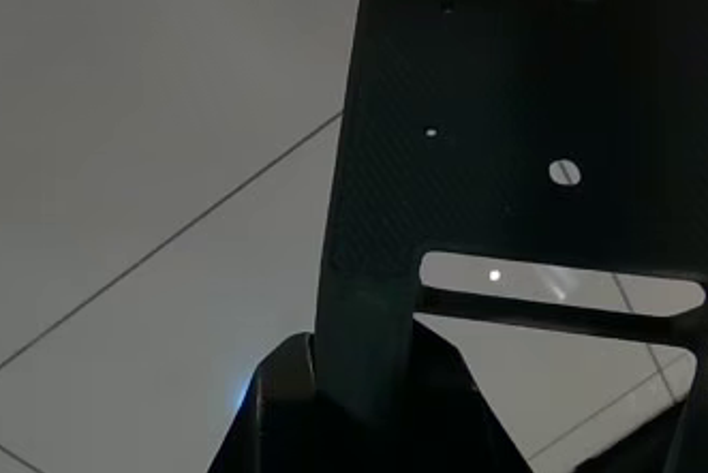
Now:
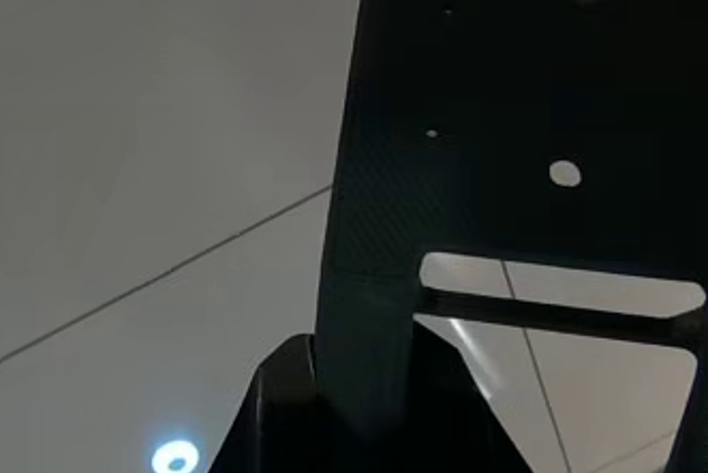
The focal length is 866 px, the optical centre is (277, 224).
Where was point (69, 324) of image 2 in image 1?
[118, 277]
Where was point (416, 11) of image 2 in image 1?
on the gripper
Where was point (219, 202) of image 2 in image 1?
[248, 130]
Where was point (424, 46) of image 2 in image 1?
on the gripper
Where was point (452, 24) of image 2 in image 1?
on the gripper
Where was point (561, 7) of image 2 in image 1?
on the gripper
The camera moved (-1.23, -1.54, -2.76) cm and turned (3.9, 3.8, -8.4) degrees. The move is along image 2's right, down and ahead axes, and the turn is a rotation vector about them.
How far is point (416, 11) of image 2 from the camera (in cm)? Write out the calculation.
Match in image 1: it moves with the camera, so can't triangulate
Estimated depth ≈ 9.1 cm
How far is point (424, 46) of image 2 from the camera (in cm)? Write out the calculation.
Match in image 1: it moves with the camera, so can't triangulate
Estimated depth ≈ 8.8 cm
